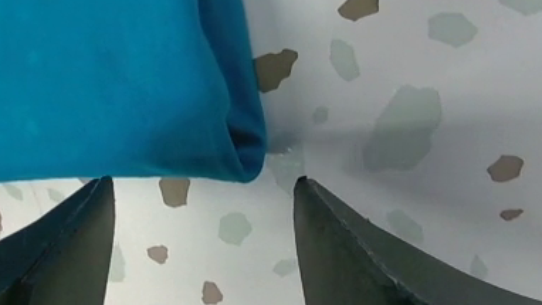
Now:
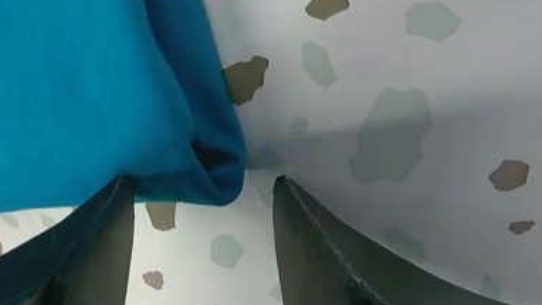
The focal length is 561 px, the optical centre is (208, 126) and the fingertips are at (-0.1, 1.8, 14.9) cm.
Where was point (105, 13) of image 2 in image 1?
out of view
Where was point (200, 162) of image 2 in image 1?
[231, 140]
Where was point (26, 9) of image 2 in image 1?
out of view
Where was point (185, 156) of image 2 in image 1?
[219, 133]
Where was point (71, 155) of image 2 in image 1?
[103, 128]
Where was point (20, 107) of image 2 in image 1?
[54, 79]
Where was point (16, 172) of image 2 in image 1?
[44, 141]
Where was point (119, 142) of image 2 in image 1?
[158, 117]
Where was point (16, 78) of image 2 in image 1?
[53, 52]
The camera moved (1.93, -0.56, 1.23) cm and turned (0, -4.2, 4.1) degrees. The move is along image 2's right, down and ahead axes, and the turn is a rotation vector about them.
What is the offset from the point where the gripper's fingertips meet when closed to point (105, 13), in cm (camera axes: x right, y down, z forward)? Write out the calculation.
In image 1: out of view, so can't triangulate
Estimated depth ≈ 13.4 cm
Right of the camera = (x - centre x) × depth / focal length = (105 - 208) × 13.4 / 561 = -2.5 cm
Down from the camera = (y - centre y) × depth / focal length = (13 - 126) × 13.4 / 561 = -2.7 cm
Offset = (right, down, depth) - fingertips = (-2.5, -2.7, 13.4) - (-0.1, 1.8, 14.9) = (-2.4, -4.5, -1.5) cm
Would closing now pinch that exact spot? no
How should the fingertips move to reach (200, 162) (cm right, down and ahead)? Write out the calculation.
In image 1: (231, 140)
Lens distortion: small
Corrected for the turn = (231, 140) rotated by (0, 4.2, -4.1) degrees = (273, 137)
Parallax in x = 273 - 200 = 73 px
Pixels from centre = 273 - 208 = 65 px
Depth = (focal length × move right - pixels from centre × move ahead) / parallax = (561 × 1.93 - 65 × 1.23) / 73 = (1082.73 - 79.95) / 73 = 1002.78 / 73 = 13.7 cm
Right of the camera = (x - centre x) × depth / focal length = (200 - 208) × 13.7 / 561 = -0.2 cm
Down from the camera = (y - centre y) × depth / focal length = (162 - 126) × 13.7 / 561 = 0.9 cm
Offset = (right, down, depth) - fingertips = (-0.2, 0.9, 13.7) - (-0.1, 1.8, 14.9) = (-0.1, -0.9, -1.2) cm
Would closing now pinch that exact spot? maybe
